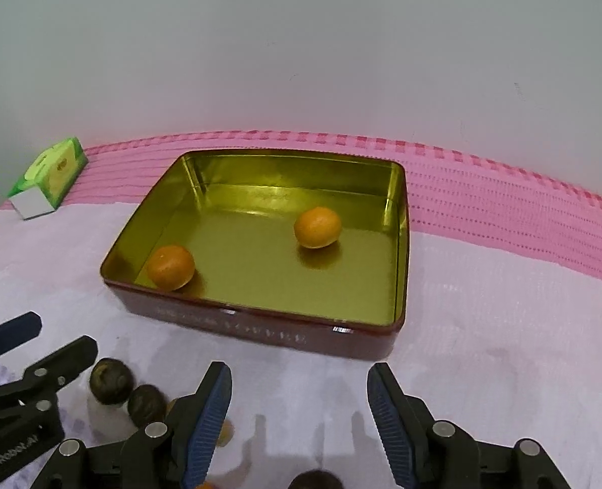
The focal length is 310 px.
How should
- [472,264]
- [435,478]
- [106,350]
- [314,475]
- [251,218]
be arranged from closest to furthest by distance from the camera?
[435,478]
[314,475]
[106,350]
[472,264]
[251,218]

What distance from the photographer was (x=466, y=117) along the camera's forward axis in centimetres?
34.1

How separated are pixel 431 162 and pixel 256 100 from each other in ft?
0.807

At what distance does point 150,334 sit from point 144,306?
0.027m

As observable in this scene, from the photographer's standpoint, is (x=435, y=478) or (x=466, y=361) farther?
(x=466, y=361)

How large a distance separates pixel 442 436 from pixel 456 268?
0.732 ft

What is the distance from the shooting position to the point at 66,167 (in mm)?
407

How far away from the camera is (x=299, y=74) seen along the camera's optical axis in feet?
1.184

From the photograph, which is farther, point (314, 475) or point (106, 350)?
point (106, 350)

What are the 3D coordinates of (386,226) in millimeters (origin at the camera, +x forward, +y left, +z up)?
(297, -83, 19)

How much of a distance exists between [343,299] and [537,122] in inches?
14.04

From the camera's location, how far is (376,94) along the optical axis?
1.177ft

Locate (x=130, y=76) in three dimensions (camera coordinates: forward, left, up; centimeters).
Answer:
(38.9, 26.5, 27.7)

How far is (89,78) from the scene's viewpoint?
1.282ft

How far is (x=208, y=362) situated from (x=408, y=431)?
0.596 ft

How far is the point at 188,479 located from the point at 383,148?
1.310 feet

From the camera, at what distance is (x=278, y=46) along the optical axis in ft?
1.105

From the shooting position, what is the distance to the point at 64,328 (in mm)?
242

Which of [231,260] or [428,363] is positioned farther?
[231,260]

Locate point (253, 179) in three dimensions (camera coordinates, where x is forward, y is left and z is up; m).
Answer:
(0.344, 0.053, 0.074)

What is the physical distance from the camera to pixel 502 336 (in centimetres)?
21.3

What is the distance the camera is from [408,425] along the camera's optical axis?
73mm

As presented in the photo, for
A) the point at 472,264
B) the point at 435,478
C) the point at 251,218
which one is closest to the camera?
the point at 435,478
